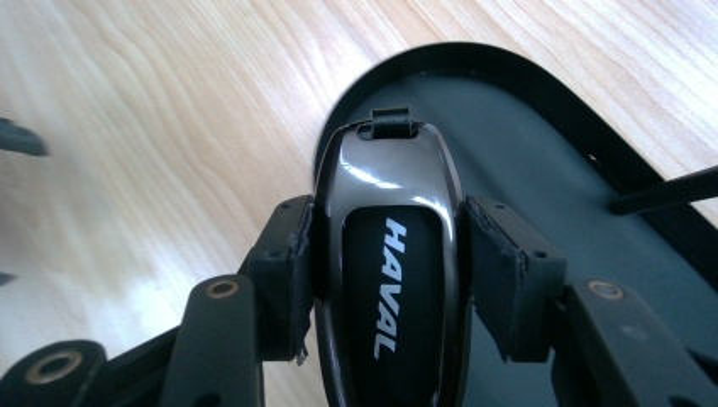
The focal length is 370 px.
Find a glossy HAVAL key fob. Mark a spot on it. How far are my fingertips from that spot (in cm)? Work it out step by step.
Where the fingertips would meet: pixel (387, 224), depth: about 11.2 cm
Glossy HAVAL key fob: pixel (392, 290), depth: about 8.2 cm
Forward = object depth - fingertip depth = 8.2 - 11.2 = -3.0 cm
Right of the fingertips: about -0.1 cm
Down from the fingertips: about 1.3 cm
Total distance = sqrt(forward^2 + right^2 + down^2) = sqrt((-3.0)^2 + (-0.1)^2 + 1.3^2) = 3.3 cm
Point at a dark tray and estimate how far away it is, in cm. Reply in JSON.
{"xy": [544, 160], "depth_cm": 22.0}
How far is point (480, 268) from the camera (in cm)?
8.1
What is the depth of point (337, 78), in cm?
24.7
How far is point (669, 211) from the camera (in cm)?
19.1
